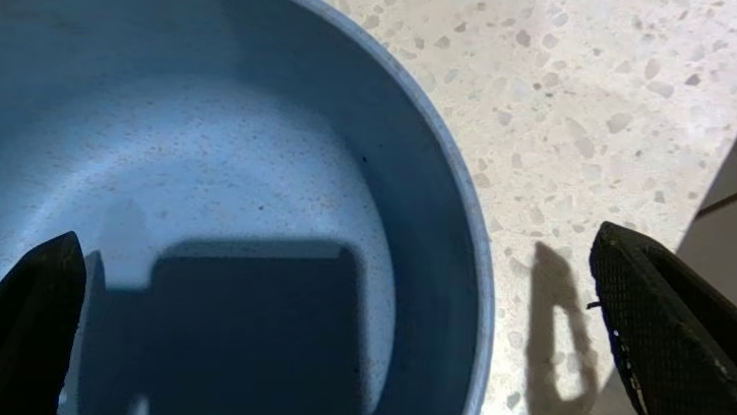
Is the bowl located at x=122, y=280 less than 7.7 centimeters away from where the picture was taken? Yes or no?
no
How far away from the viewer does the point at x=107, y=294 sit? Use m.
Approximately 0.151 meters.
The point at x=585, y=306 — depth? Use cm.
15.3 centimeters, roughly.
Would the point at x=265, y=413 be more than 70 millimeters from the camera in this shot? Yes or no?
yes
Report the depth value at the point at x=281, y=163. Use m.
I'd say 0.155 meters.
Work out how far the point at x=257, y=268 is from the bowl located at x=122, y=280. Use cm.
Just about 3.3 centimeters.
